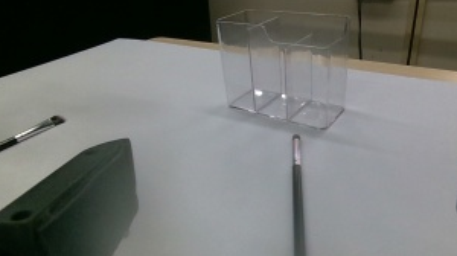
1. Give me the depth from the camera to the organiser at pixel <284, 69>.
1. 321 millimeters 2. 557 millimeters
1.
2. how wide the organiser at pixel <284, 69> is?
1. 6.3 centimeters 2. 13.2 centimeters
2.
